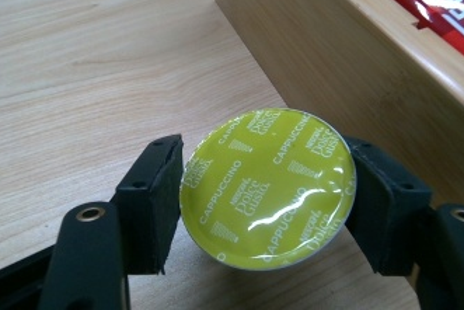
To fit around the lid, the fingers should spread 46 mm.
